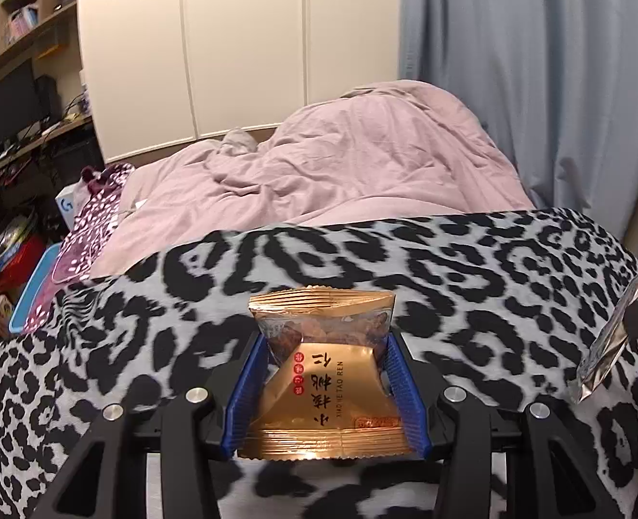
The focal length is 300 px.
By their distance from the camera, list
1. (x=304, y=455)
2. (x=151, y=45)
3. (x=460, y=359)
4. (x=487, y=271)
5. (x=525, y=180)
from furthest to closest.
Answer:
1. (x=151, y=45)
2. (x=525, y=180)
3. (x=487, y=271)
4. (x=460, y=359)
5. (x=304, y=455)

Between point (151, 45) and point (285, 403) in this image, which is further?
point (151, 45)

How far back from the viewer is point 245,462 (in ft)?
0.421

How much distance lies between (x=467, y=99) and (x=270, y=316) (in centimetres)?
112.7

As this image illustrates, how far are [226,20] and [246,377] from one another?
1173mm

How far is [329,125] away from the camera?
0.775 meters

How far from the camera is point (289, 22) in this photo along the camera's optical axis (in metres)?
0.830

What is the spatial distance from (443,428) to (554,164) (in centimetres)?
78.4

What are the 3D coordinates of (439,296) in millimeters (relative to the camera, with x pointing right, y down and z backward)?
(94, 29, -217)

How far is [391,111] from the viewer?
714 millimetres

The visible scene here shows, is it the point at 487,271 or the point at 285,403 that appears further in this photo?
the point at 487,271

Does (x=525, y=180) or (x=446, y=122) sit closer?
(x=525, y=180)

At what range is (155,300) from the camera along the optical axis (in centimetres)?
21.2

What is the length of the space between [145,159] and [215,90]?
0.411 m

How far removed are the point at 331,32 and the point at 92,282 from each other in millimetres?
1109

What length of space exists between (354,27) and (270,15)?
1.067 ft

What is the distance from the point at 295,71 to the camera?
3.184 feet

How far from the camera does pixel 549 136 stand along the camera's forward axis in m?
0.527

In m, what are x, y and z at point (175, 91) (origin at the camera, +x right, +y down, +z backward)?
(-0.554, -0.644, -0.907)

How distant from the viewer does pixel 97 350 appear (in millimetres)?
169

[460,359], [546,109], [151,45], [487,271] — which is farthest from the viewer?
[151,45]

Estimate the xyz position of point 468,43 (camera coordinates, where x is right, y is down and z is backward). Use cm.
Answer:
(50.6, -74.3, -71.4)

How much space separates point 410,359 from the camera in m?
0.097
